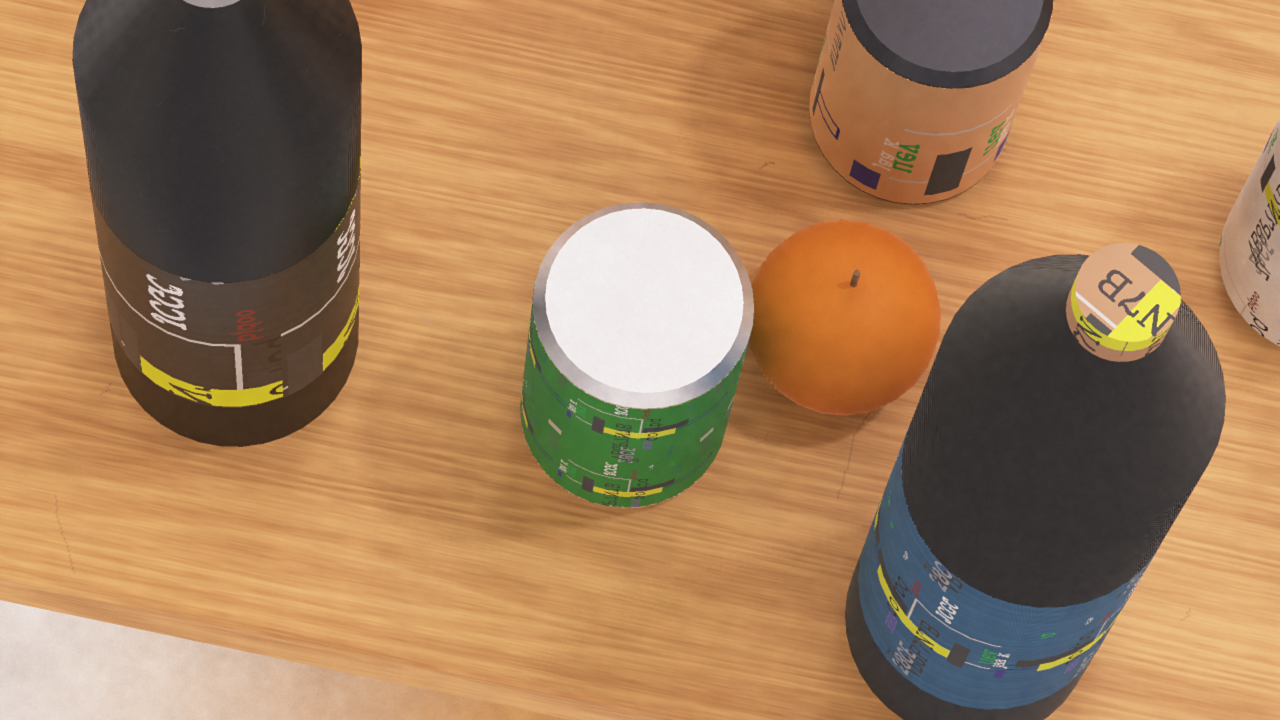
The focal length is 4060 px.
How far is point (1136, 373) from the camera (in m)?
1.163
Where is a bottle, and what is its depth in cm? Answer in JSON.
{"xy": [1033, 485], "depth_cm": 119.3}
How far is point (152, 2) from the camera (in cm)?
118.8
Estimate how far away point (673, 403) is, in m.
1.341
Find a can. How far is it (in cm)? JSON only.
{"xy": [634, 353], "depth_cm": 134.2}
